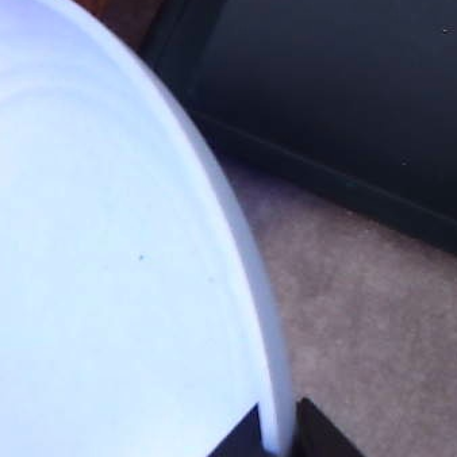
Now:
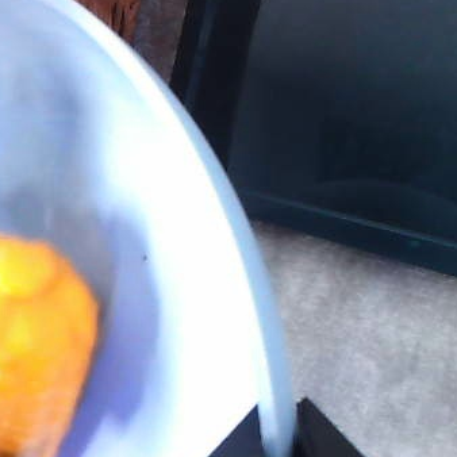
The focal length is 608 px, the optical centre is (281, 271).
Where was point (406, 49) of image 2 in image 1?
[370, 33]
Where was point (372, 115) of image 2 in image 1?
[333, 80]
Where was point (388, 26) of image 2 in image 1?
[359, 12]
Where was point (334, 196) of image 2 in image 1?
[289, 139]
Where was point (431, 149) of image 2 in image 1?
[377, 116]
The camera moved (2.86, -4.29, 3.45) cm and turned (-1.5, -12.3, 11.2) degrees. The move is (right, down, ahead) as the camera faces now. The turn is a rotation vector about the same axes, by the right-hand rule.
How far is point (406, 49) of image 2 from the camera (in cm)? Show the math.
Same point in image 1: (370, 33)
Lens distortion: small
Corrected for the turn = (370, 33) rotated by (1.5, 12.3, -11.2) degrees = (457, -24)
Parallax in y = -24 - 49 = -73 px
Pixels from centre = -24 - 271 = -295 px
Depth = (focal length × move down - pixels from centre × move ahead) / parallax = (608 × (-4.29) - (-295) × 3.45) / (-73) = (-2608.32 - (-1017.75)) / (-73) = -1590.57 / (-73) = 21.8 cm
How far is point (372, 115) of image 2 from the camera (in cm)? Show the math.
Same point in image 1: (333, 80)
Lens distortion: small
Corrected for the turn = (333, 80) rotated by (1.5, 12.3, -11.2) degrees = (427, 35)
Parallax in y = 35 - 115 = -80 px
Pixels from centre = 35 - 271 = -236 px
Depth = (focal length × move down - pixels from centre × move ahead) / parallax = (608 × (-4.29) - (-236) × 3.45) / (-80) = (-2608.32 - (-814.2)) / (-80) = -1794.12 / (-80) = 22.4 cm
